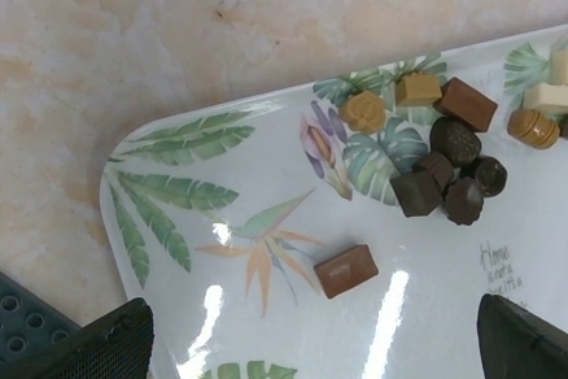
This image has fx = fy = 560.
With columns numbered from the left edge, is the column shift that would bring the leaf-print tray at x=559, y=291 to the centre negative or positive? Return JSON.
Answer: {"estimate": "negative"}
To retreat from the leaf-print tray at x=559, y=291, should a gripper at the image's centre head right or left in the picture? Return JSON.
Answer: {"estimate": "left"}
